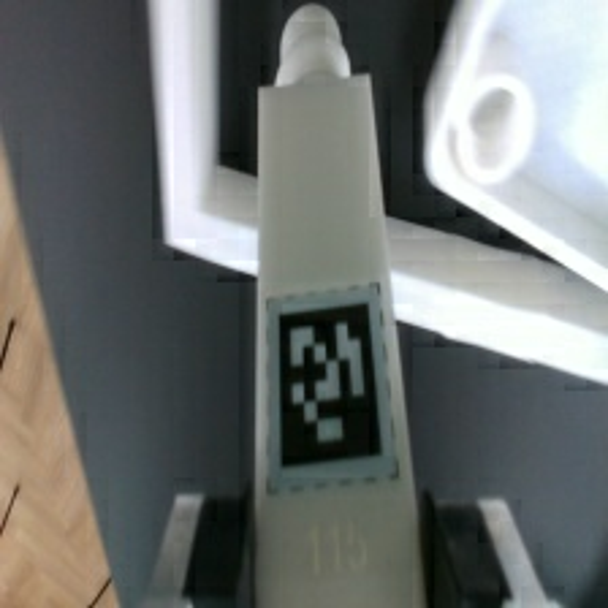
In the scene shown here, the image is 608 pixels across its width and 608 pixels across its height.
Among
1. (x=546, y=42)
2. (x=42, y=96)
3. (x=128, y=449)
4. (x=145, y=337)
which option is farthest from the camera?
(x=128, y=449)

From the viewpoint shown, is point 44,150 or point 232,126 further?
point 44,150

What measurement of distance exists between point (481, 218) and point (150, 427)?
0.954 ft

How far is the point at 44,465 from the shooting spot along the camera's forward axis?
1.626 m

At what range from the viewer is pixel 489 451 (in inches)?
12.97

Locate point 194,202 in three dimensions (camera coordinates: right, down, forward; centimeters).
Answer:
(-6.7, -3.2, 25.2)

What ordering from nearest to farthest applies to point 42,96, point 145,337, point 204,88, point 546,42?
1. point 546,42
2. point 204,88
3. point 42,96
4. point 145,337

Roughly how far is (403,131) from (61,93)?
8.25 inches

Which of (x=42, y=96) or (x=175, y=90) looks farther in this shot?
(x=42, y=96)

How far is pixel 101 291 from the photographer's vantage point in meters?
0.328

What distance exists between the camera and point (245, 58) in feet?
0.787

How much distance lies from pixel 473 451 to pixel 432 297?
0.405 feet

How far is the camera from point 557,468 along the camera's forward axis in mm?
325

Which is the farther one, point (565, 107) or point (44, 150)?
point (44, 150)

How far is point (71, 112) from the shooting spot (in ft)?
0.891

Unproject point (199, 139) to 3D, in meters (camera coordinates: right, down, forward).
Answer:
(-0.064, -0.053, 0.251)

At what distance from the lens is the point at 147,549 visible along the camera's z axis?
0.470 m

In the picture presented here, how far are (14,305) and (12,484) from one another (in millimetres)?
656

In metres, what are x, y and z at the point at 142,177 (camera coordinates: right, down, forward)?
(-0.109, -0.045, 0.281)

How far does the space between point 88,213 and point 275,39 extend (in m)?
0.158

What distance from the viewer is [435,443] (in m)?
0.335

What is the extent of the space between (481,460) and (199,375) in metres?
0.226

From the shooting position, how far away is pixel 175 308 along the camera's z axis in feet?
1.061
